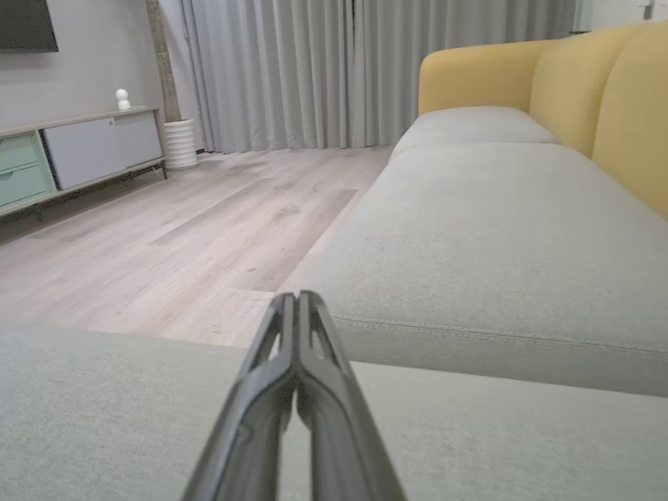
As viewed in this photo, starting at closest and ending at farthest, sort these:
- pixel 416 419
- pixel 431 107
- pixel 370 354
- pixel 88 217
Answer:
pixel 416 419, pixel 370 354, pixel 88 217, pixel 431 107

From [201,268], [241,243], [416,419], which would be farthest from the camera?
[241,243]

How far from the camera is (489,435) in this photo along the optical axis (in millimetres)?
285

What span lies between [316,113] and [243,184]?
1.289m

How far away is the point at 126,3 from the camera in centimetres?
294.1

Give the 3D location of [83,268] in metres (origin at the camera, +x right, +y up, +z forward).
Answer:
(-0.975, -0.068, 1.556)

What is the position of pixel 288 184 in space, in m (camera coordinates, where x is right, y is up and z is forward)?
(-0.279, 0.398, 2.589)

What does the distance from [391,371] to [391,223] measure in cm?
40.5

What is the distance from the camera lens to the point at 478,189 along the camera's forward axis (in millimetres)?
880

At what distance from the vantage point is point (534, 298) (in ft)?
1.669

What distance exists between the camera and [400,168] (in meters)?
1.158

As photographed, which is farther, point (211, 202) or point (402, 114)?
point (402, 114)

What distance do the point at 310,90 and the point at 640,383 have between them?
349.8cm

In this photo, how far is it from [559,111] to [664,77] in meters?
0.806

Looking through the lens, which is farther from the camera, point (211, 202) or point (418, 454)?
point (211, 202)

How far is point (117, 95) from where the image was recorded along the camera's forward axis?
2788mm

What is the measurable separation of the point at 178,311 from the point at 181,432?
100.1cm

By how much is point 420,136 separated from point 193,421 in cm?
162.9

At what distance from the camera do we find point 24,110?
87.00 inches

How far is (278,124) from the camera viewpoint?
3.762 meters

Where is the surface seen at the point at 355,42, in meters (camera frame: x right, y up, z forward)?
(0.161, 1.611, 3.382)

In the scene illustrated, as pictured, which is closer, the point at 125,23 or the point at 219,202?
the point at 219,202

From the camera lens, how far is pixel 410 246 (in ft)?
2.083
